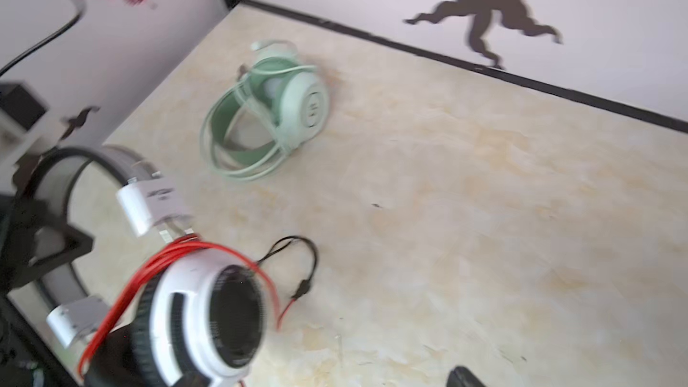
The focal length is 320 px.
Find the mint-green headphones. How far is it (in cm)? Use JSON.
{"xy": [280, 89], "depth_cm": 48.2}
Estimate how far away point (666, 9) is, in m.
0.407
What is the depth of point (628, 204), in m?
0.414
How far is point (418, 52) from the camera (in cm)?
61.5
